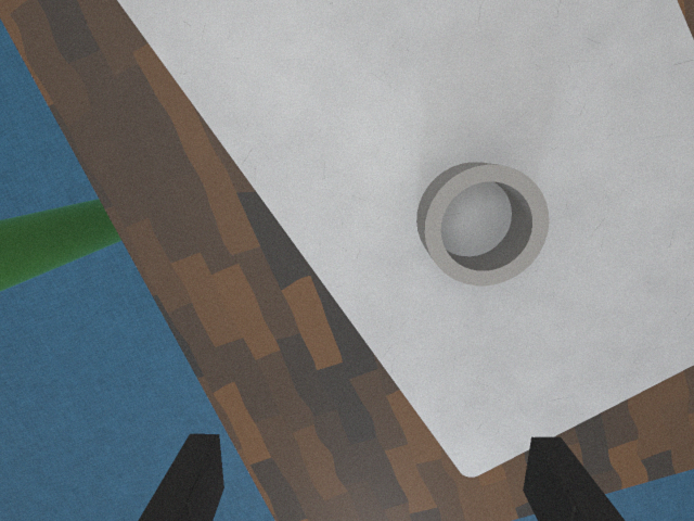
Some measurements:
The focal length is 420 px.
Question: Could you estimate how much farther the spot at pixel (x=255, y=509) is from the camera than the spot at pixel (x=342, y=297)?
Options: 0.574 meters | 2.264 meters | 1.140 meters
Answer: 1.140 meters

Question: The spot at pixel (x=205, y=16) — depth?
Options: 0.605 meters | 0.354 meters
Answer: 0.354 meters

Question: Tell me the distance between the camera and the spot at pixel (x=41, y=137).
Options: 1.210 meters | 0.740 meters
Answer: 1.210 meters

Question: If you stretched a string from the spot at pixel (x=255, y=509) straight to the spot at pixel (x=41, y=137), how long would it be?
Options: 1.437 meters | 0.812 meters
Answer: 1.437 meters

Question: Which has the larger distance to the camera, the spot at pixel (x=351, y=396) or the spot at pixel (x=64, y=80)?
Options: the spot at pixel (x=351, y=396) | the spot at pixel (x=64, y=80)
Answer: the spot at pixel (x=351, y=396)

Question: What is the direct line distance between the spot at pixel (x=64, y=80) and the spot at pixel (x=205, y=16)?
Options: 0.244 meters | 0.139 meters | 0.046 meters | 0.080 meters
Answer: 0.139 meters

